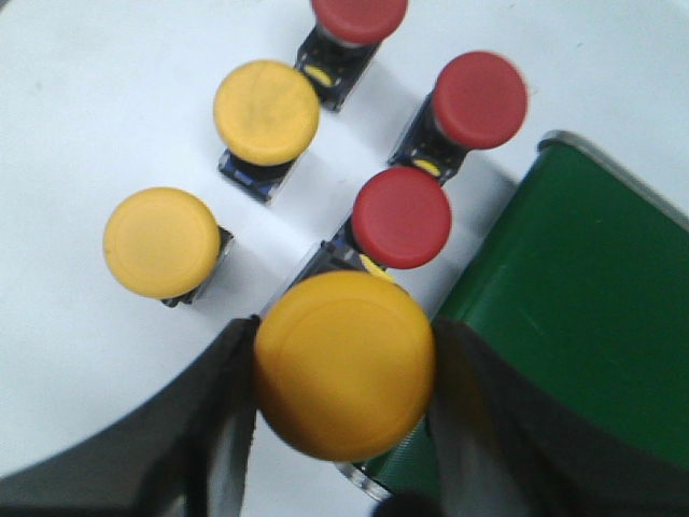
Let's figure out how wide the yellow button at (266,108) is. Answer: Approximately 38 millimeters.
How wide is the red button at (401,214), for grasping purposes? Answer: Approximately 37 millimeters.
How far away from the viewer does the red button at (401,214) sit? Answer: Approximately 195 millimeters.
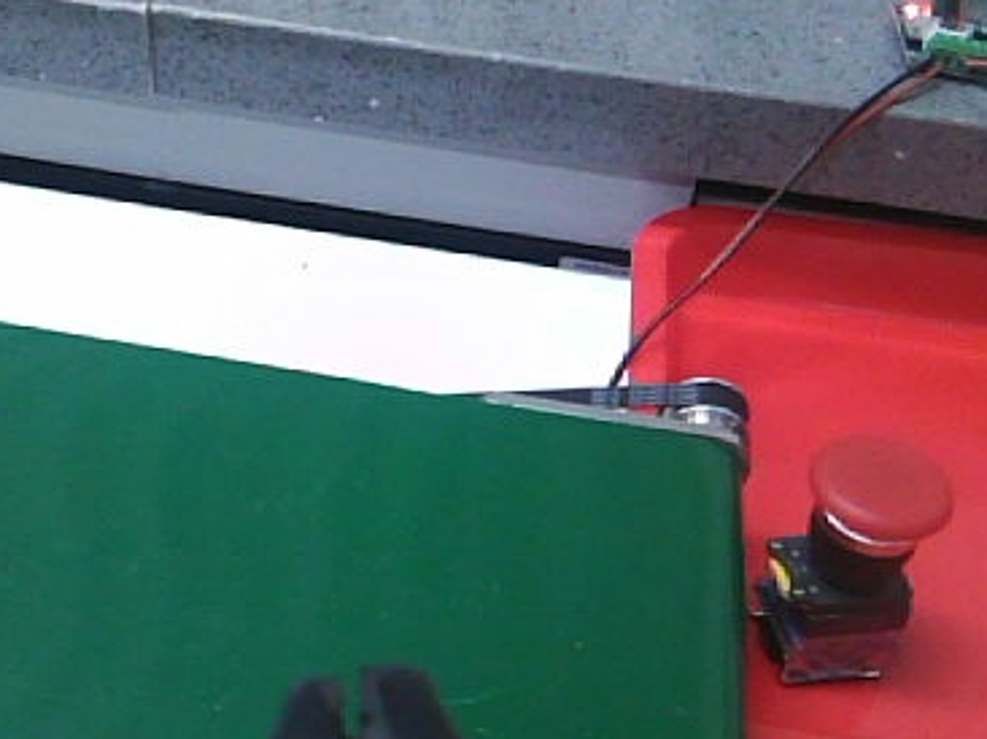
How far away from the viewer does the red button at (883,489) sit? Answer: Approximately 368 millimeters.
